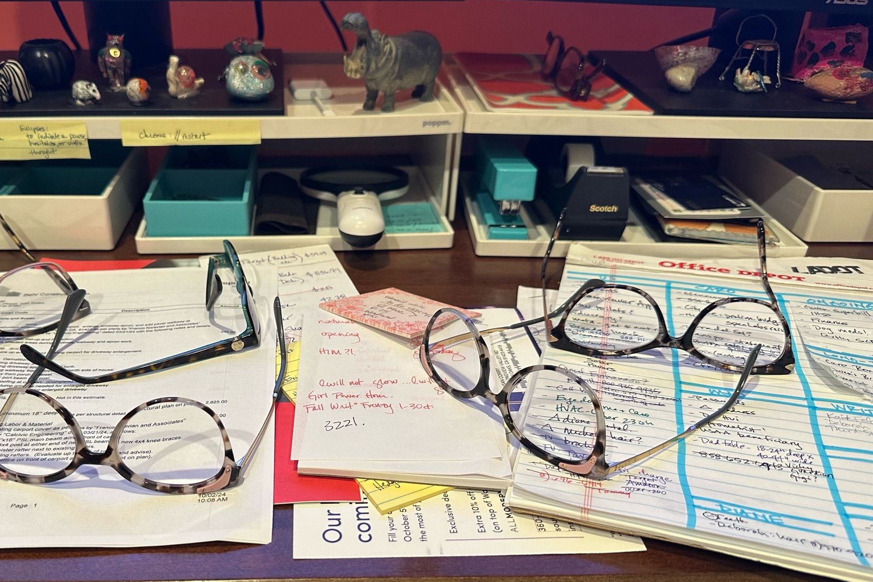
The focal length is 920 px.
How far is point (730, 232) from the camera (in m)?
0.638
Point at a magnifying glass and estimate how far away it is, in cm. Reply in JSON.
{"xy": [356, 198], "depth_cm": 64.4}
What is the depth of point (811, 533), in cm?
41.7
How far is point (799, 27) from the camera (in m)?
0.676
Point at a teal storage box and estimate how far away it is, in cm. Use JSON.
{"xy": [202, 191], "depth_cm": 69.4}
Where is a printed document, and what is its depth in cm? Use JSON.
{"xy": [442, 530], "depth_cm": 43.4}
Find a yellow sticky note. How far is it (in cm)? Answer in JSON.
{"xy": [17, 140], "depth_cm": 61.5}
